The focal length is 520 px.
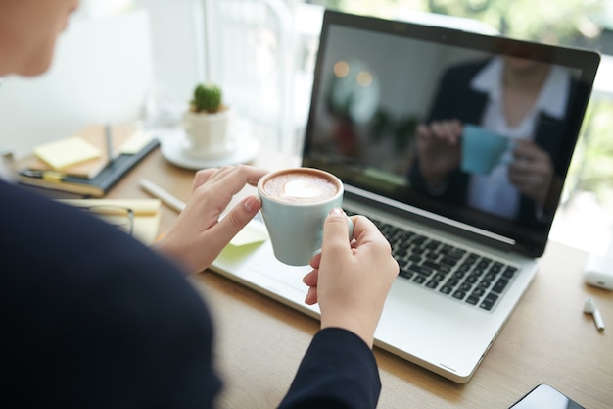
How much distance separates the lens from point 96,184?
1019mm

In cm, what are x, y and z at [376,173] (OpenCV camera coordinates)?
(13, -6, 96)

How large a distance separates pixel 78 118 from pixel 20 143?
15 centimetres

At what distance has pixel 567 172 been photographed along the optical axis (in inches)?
30.7

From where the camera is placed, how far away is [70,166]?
1.06m

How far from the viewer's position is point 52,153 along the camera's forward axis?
1.09 metres

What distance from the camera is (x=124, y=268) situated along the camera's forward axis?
11.9 inches

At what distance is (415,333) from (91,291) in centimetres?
49

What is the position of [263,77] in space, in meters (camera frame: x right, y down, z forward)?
(-0.15, -0.45, 1.84)

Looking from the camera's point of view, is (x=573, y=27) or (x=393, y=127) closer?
(x=393, y=127)

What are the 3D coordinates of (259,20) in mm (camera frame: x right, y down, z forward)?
(-158, -613, 1726)

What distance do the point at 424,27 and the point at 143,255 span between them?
28.2 inches

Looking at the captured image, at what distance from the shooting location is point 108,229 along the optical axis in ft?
1.05

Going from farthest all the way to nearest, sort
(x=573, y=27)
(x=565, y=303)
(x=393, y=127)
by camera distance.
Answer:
(x=573, y=27) → (x=393, y=127) → (x=565, y=303)

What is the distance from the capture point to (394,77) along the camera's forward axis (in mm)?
918

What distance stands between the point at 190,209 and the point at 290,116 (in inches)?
44.1

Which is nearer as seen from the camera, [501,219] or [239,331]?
[239,331]

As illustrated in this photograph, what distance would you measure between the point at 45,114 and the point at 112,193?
33 cm

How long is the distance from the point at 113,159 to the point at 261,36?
0.83 meters

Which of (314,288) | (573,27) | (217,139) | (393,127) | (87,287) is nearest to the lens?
(87,287)

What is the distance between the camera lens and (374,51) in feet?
3.05

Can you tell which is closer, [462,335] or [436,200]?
[462,335]

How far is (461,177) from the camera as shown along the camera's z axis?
34.4 inches
